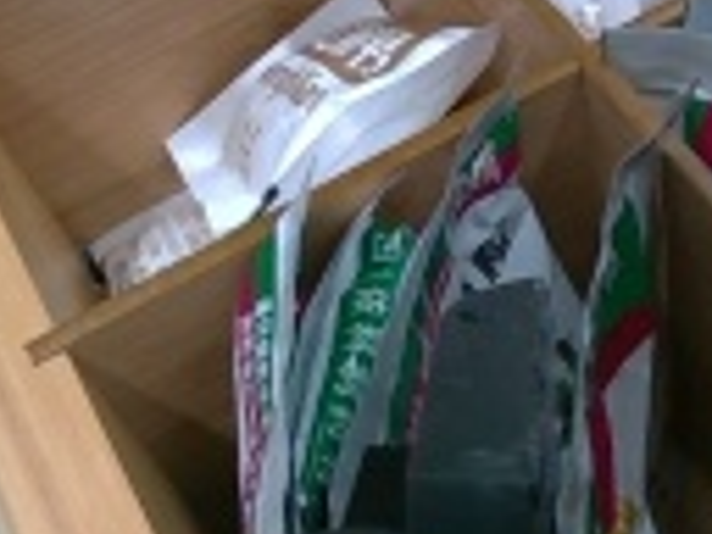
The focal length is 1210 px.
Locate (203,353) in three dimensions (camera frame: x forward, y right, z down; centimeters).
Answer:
(14.5, -1.7, 1.0)

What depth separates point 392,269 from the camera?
12.9 centimetres

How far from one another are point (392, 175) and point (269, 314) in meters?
0.023

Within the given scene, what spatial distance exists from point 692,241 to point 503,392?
6.3cm

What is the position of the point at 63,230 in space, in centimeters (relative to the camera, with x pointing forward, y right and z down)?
(21.9, -4.9, -0.6)

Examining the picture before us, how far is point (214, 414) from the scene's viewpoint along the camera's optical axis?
0.506 ft

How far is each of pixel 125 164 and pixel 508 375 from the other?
144 millimetres

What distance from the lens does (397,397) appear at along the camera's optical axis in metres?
0.116

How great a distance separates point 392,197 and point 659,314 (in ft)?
0.113

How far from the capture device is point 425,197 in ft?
0.468

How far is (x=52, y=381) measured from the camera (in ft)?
0.437

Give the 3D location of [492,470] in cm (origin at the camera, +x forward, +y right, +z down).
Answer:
(7.1, 0.8, 1.2)

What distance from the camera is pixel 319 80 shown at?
17.5cm

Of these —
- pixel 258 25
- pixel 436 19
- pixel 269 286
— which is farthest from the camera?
pixel 258 25

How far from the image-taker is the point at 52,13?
0.190 m

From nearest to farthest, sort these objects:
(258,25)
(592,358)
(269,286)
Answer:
(592,358) < (269,286) < (258,25)

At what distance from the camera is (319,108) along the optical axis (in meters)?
0.168

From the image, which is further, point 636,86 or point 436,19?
point 436,19

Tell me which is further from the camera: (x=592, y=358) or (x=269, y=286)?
(x=269, y=286)

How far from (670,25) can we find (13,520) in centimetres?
9.2

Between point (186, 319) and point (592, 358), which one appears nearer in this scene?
point (592, 358)

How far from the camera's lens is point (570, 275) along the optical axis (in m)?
0.159

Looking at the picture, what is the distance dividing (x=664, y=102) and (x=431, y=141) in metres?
0.031
